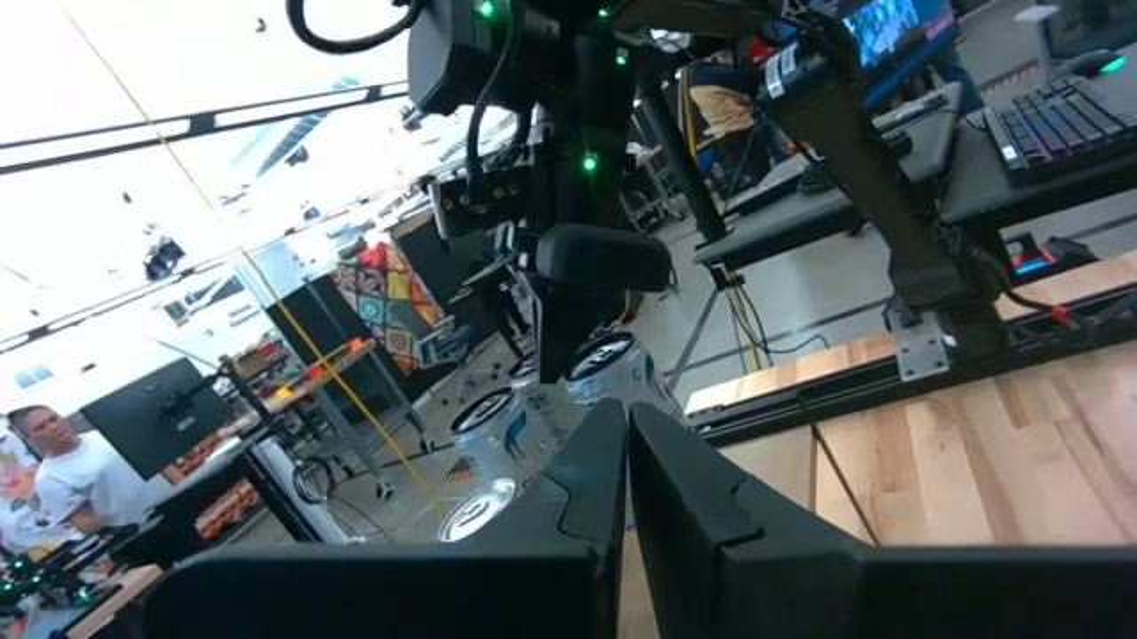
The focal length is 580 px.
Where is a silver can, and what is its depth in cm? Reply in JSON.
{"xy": [500, 432], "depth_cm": 38.2}
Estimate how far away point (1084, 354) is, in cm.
55.9
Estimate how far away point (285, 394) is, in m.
3.49
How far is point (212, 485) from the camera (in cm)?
283.5
